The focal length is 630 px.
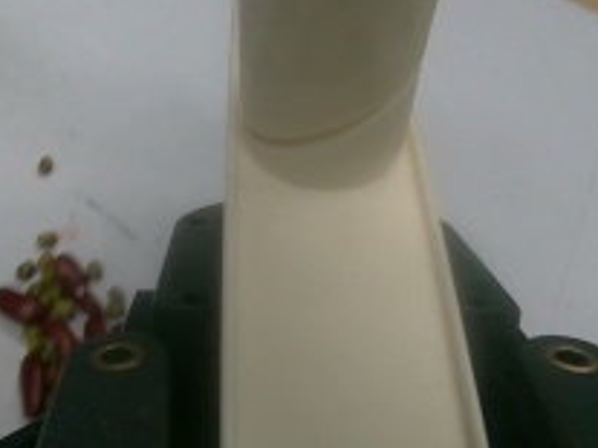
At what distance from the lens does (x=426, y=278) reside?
0.276 ft

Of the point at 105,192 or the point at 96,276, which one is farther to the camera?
the point at 105,192

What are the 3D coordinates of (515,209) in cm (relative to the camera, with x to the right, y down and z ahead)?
(7.9, -0.5, 23.6)

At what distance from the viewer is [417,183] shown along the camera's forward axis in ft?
0.314

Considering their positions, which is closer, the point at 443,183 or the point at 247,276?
the point at 247,276

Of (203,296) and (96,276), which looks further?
(96,276)

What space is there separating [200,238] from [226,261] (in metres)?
0.013

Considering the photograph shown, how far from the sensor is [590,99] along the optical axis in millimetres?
301

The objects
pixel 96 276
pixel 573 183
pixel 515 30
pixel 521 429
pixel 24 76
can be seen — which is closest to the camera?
pixel 521 429

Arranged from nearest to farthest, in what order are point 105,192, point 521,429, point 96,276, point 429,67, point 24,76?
point 521,429 < point 96,276 < point 105,192 < point 24,76 < point 429,67

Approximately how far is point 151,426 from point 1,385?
10.5 cm

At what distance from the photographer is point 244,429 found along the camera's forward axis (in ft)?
0.229

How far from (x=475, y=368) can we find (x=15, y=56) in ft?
0.679

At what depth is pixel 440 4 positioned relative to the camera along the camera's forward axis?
328mm

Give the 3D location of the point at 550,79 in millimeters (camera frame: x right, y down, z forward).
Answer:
(117, -68, 305)

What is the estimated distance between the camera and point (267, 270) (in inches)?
3.32

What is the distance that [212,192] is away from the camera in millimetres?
204

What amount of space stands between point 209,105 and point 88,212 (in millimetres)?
68

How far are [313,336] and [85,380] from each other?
2.8cm

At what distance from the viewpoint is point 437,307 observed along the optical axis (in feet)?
0.266

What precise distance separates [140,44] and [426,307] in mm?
200

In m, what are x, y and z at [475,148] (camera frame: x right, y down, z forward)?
(0.069, -0.030, 0.255)

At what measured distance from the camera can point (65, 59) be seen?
0.229m
